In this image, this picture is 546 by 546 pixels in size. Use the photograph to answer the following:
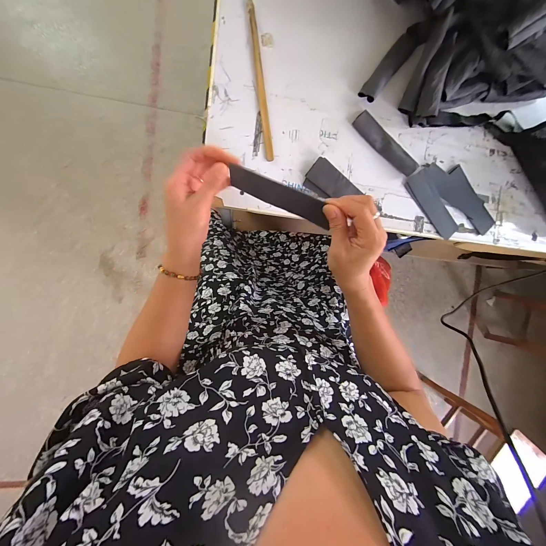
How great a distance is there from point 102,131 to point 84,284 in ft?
2.26

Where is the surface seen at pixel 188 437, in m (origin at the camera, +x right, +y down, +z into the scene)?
(-0.069, 0.135, 0.197)

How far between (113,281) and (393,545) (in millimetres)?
1282

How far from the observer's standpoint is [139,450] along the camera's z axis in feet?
0.65

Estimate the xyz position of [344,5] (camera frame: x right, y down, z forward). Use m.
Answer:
(0.136, -0.509, 0.460)

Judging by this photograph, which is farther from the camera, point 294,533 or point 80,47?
point 80,47

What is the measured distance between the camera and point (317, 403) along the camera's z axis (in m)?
0.24

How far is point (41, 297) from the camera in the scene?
43.79 inches

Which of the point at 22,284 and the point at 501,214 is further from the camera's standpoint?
the point at 22,284

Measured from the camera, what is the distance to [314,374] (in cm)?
27.2

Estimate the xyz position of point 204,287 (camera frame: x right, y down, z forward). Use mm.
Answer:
(-161, 34, 566)

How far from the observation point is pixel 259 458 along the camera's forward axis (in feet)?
0.64

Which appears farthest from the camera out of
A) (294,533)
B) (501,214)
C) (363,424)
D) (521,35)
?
(501,214)

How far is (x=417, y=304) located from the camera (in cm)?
140.1

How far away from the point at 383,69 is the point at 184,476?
2.129 ft

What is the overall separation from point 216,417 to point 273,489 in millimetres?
71

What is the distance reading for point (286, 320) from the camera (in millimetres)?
420

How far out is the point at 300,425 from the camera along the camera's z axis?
223mm

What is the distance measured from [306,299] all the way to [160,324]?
0.34 metres

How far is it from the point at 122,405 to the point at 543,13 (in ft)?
2.54

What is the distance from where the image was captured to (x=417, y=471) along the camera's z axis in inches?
8.35

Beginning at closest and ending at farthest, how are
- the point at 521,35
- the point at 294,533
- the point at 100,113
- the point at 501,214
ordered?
the point at 294,533
the point at 521,35
the point at 501,214
the point at 100,113
